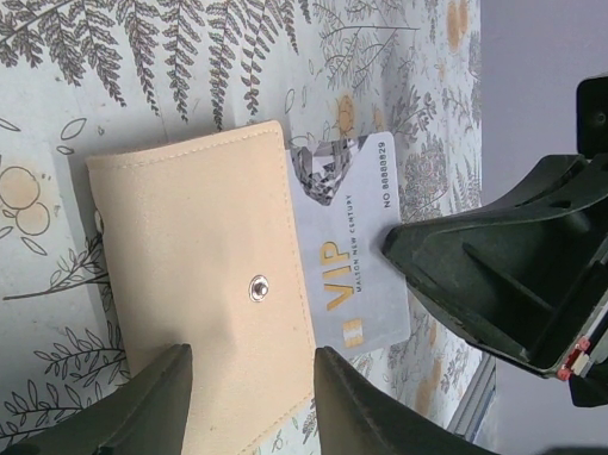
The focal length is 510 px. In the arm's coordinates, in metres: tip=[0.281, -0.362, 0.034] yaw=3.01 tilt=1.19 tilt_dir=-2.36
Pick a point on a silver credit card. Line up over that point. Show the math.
Silver credit card: at (343, 172)
Spot straight below the gripper: (217, 350)
Offset right in the picture ~ 0.048 m
Offset up in the picture ~ 0.060 m
Picture right, in the arm's axes = (cos(yaw), sin(yaw)) = (cos(3.01), sin(3.01)) = (-0.991, 0.131)
Picture up, in the arm's axes = (-sin(yaw), cos(yaw)) = (-0.131, -0.991)
Move = offset right * picture right + offset up * picture up = 0.048 * (-0.991, 0.131) + 0.060 * (-0.131, -0.991) = (-0.055, -0.053) m
New position = tip + move = (0.281, -0.362) + (-0.055, -0.053) = (0.226, -0.415) m
Length of the move = sqrt((-0.055)**2 + (-0.053)**2) = 0.076 m
Lined up already (within 0.02 m)? 0.076 >= 0.02, so no
